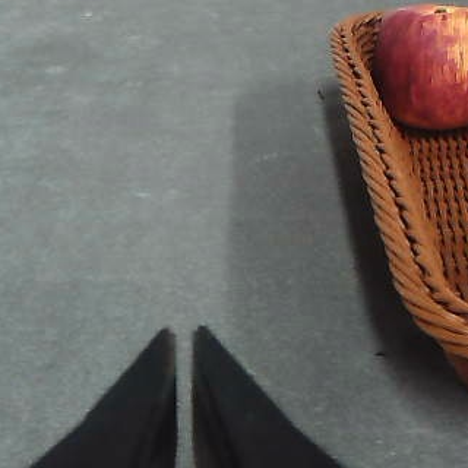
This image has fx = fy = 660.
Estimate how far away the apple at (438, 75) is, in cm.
36.2
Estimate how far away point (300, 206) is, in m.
0.357
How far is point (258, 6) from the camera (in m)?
0.652
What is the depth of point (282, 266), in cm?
31.8
